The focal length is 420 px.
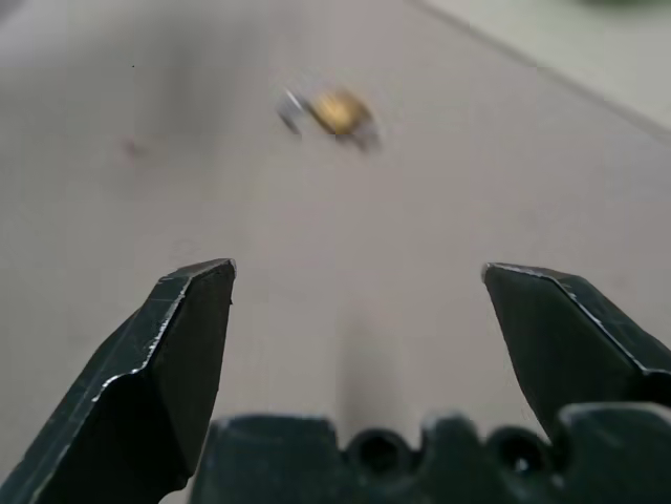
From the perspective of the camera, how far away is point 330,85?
9.04 inches

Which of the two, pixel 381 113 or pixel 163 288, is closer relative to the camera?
pixel 163 288

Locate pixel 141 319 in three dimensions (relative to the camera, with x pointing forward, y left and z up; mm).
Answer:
(65, 30, -11)

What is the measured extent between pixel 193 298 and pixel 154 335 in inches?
0.49

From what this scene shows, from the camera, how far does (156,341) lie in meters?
0.062

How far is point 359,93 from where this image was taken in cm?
22.6

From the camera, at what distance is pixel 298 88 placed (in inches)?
9.05

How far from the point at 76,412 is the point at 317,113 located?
7.61 inches

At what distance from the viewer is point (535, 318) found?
81mm

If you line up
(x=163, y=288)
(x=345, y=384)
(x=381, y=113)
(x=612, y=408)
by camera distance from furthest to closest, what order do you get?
(x=381, y=113), (x=345, y=384), (x=163, y=288), (x=612, y=408)

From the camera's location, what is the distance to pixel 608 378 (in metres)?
0.063

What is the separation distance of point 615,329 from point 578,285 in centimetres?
1.1

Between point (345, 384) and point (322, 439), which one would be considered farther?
point (345, 384)

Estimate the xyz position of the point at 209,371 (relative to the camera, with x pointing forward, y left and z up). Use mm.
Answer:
(78, 23, -23)

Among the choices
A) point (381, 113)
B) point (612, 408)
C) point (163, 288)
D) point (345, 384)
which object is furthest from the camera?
point (381, 113)

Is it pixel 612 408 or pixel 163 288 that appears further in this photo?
pixel 163 288

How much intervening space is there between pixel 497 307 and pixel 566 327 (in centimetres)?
2.6

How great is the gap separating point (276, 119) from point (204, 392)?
0.575 ft

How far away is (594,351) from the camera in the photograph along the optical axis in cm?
6.5

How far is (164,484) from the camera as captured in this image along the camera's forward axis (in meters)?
0.064

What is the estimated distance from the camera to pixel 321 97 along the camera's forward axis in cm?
22.7

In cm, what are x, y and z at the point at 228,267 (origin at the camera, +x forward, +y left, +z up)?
(9.4, 2.4, -0.4)

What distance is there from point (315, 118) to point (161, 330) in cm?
17.7
